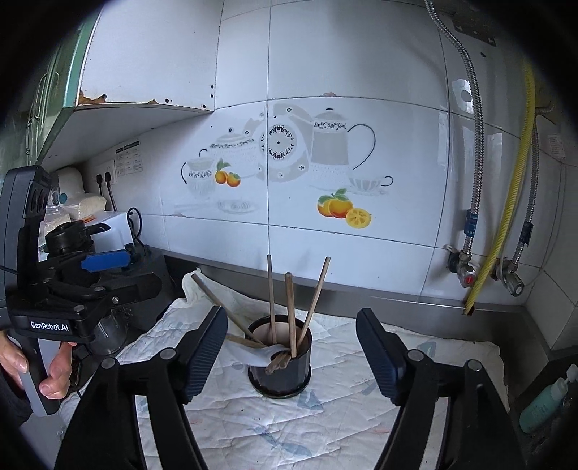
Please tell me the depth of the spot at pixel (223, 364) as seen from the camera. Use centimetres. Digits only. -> 38.1
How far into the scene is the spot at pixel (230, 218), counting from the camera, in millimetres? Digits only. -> 479
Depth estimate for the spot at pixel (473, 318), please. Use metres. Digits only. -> 0.344
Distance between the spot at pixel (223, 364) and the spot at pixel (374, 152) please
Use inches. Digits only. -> 18.9
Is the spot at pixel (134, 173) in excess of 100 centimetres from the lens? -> No
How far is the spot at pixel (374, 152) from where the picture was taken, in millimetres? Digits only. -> 333
